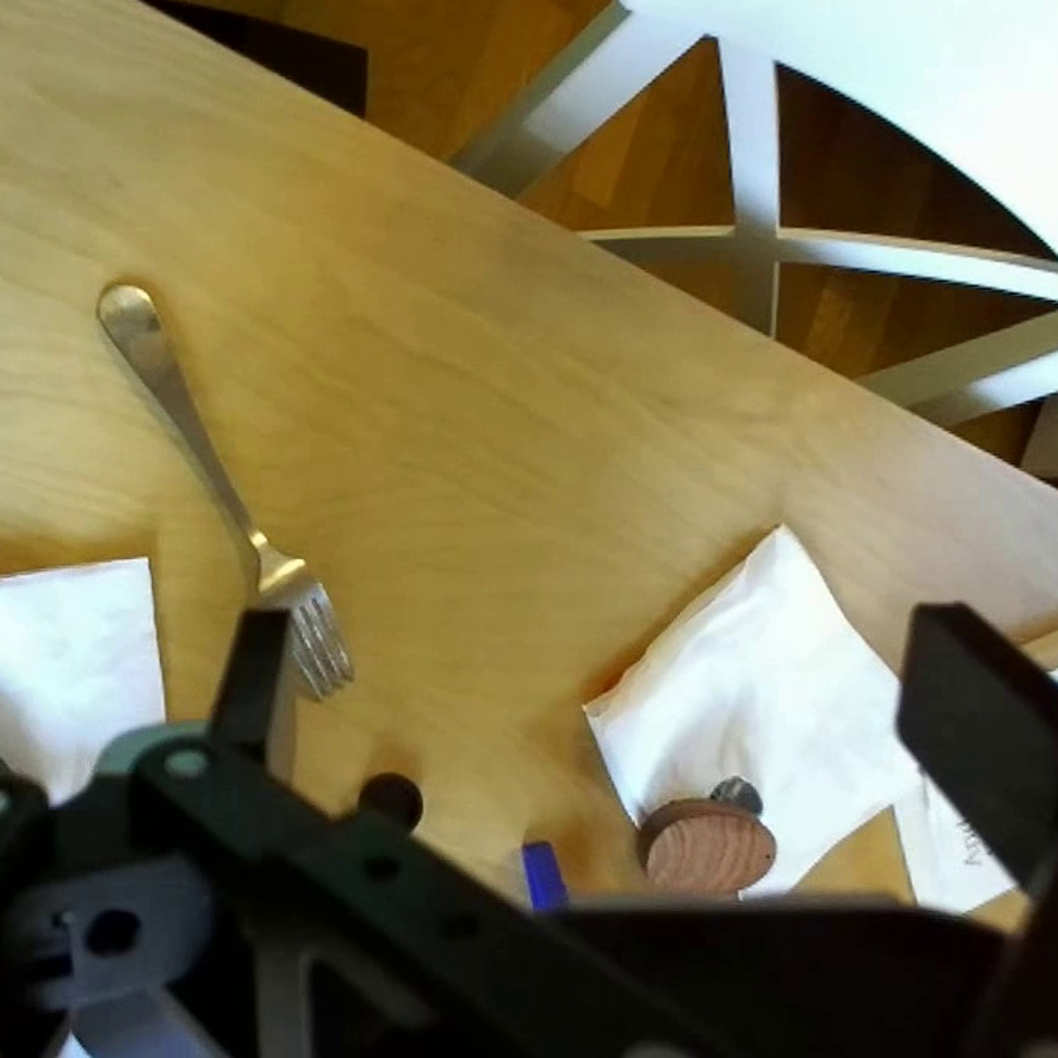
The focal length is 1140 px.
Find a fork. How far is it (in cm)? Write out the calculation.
Location: (126, 309)
Opposite edges: (107, 288), (342, 685)
Span in the image = √((342 − 107)² + (685 − 288)²) = 461 px
Physical span ≈ 20.5 cm
Depth = focal length × physical span ÷ span in the image = 1140 × 20.5 ÷ 461 = 50.7 cm
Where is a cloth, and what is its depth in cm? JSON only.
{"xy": [759, 696], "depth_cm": 60.9}
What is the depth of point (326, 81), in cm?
114.0
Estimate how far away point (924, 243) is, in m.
0.638
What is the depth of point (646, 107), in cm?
137.4
